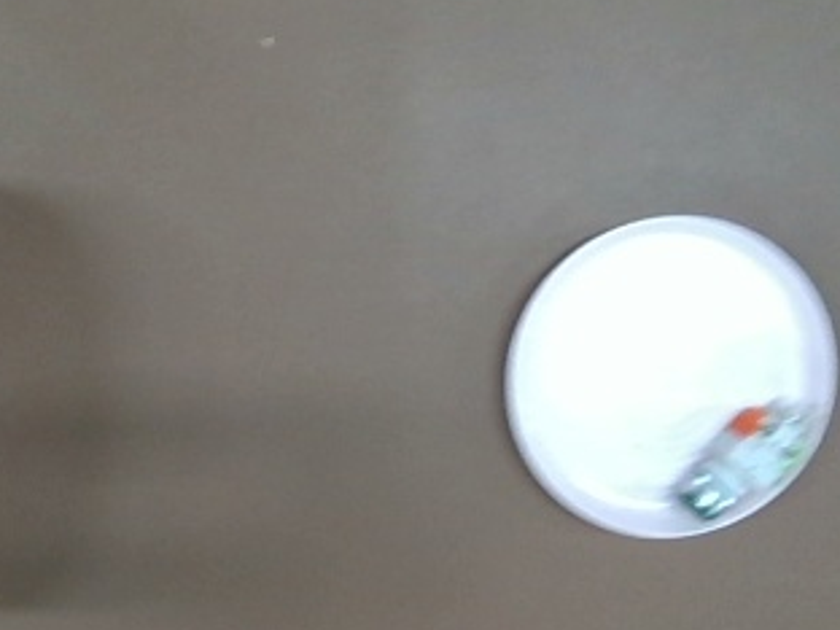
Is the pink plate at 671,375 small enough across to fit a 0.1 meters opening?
No.
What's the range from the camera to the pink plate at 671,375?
Approx. 61.0 centimeters.
